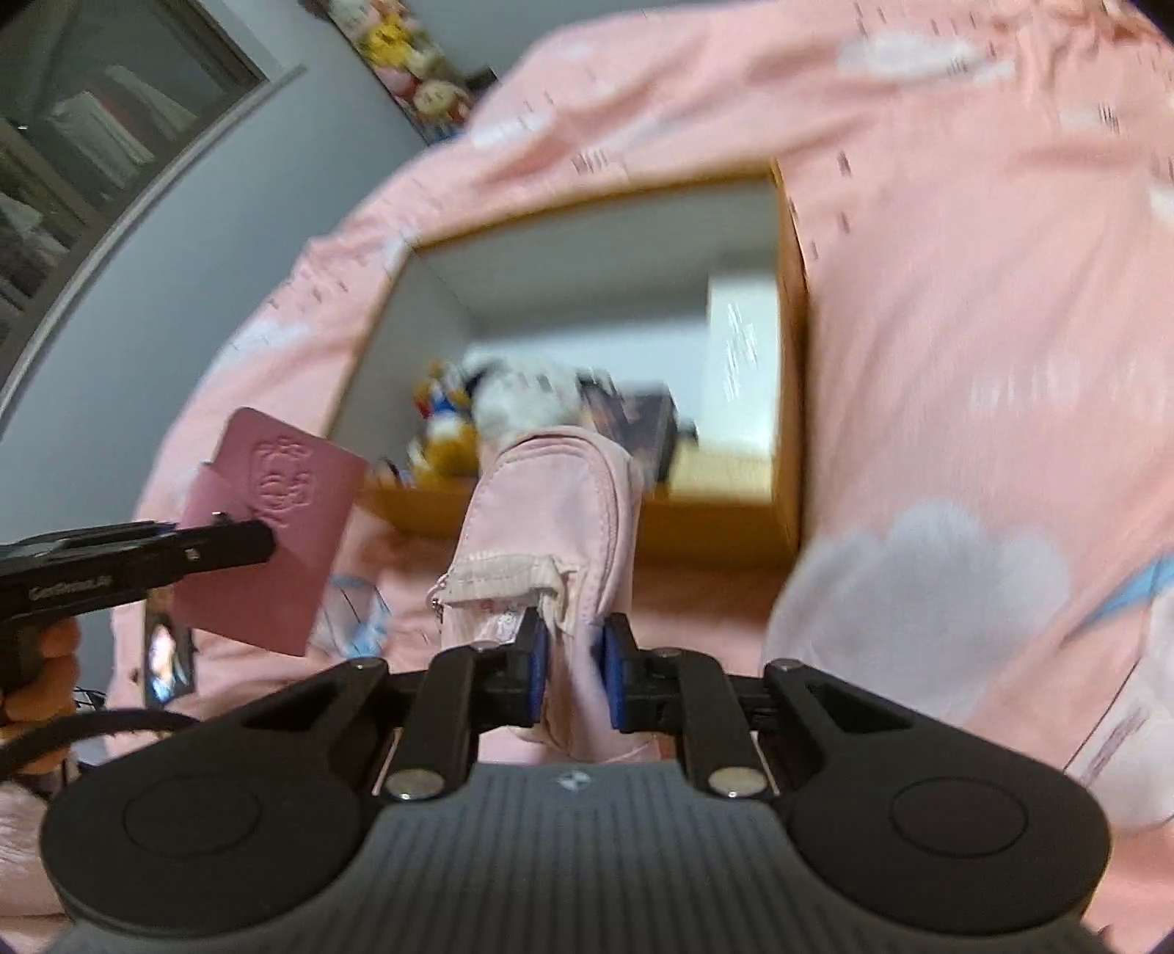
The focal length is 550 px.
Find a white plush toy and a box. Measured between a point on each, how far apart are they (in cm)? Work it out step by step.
White plush toy: pixel (519, 395), depth ≈ 34.3 cm
Box: pixel (601, 279), depth ≈ 40.4 cm
Difference in the image plane ≈ 11.7 cm
Depth difference = 40.4 - 34.3 = 6.1 cm
Distance = √(difference in the image plane² + depth difference²) = √(11.7² + 6.1²) = 13.2 cm
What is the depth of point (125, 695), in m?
0.333
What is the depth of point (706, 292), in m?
0.387
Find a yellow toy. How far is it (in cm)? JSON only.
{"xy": [442, 452], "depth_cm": 36.1}
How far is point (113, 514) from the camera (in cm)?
106.5
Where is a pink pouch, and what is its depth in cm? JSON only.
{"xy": [548, 534], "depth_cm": 15.1}
